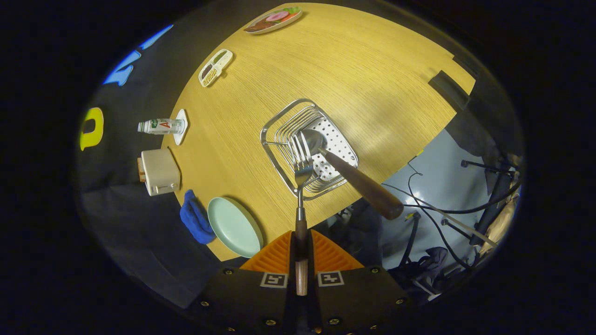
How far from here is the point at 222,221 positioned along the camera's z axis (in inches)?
14.66

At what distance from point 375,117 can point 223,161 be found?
350mm

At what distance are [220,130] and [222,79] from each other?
0.620ft

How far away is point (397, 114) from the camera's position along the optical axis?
176 mm

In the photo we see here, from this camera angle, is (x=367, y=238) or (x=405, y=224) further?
(x=405, y=224)

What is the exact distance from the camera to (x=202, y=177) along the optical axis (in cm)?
39.7

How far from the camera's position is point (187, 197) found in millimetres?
409

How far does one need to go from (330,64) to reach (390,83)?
4.42 inches

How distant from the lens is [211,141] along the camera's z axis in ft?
1.16

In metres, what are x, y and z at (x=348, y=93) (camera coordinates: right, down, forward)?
(0.074, -0.139, 0.201)

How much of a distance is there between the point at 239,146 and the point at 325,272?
314 mm

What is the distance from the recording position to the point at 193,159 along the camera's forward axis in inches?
16.27

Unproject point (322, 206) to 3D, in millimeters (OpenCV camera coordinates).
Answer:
(36, 72, 251)

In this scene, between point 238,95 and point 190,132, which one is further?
point 190,132

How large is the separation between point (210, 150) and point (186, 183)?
25.7 cm

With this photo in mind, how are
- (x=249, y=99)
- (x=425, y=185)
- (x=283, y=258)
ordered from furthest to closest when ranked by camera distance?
(x=425, y=185), (x=249, y=99), (x=283, y=258)

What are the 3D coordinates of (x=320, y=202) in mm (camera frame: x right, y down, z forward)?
(31, 64, 252)

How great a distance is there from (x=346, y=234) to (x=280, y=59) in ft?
2.27

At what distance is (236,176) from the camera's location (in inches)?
12.91

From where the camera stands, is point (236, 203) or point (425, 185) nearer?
point (236, 203)

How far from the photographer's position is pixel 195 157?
404 mm

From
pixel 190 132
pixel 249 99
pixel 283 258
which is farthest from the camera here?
pixel 190 132

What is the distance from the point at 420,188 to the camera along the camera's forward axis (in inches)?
31.91
